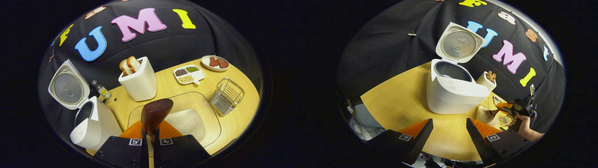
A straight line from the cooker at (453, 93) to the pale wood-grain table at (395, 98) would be 27.3 cm long.
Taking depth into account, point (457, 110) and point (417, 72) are 39.7 cm apart.
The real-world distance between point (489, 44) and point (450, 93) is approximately 72.2 cm.
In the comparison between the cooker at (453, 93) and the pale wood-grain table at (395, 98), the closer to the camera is the cooker.
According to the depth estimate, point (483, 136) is 7.2 cm from the camera.
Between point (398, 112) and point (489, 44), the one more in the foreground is point (398, 112).
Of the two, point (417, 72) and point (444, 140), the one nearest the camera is point (444, 140).
